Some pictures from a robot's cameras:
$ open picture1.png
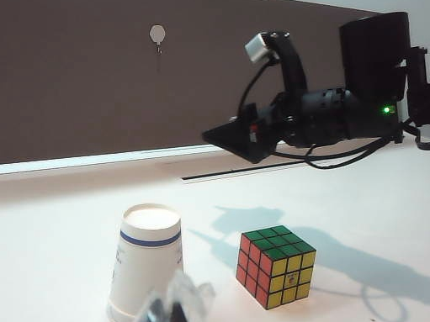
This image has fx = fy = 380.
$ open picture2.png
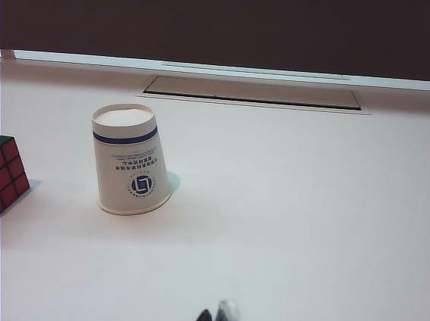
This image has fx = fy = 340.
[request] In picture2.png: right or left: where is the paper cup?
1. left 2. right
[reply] 1
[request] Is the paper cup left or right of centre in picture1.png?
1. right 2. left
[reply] 2
